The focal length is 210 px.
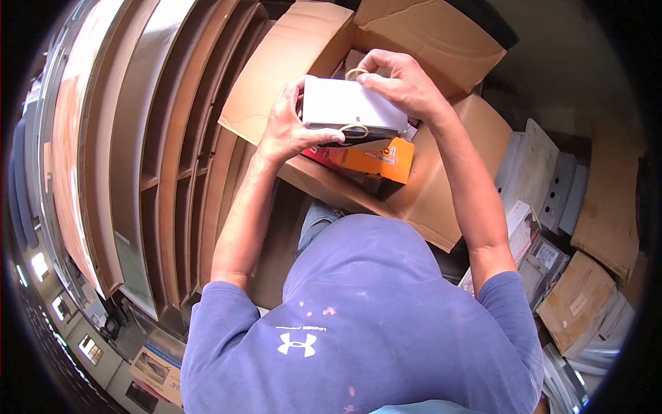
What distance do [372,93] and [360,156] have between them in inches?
10.26

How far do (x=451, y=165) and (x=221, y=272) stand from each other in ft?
1.330

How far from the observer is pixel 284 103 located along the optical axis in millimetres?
279

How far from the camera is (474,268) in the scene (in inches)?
10.90

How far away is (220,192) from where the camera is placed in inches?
27.85

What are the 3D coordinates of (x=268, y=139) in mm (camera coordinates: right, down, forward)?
(-95, -102, 306)

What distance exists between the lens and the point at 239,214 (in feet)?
1.066

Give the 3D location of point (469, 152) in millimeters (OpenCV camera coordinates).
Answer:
(183, -71, 228)

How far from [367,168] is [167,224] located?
0.640 metres

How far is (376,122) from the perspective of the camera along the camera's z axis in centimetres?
29.8

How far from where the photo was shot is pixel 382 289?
0.257 meters

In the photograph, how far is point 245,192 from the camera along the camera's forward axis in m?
0.321

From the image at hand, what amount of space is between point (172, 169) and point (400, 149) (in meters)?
0.659

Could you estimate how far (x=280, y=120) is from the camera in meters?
0.287

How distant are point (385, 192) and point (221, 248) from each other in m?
0.612

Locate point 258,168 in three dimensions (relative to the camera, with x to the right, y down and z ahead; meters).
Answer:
(-0.112, -0.059, 0.314)

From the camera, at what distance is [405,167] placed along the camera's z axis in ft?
1.940

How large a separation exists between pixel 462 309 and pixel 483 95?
1.235 m

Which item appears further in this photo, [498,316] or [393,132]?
[393,132]
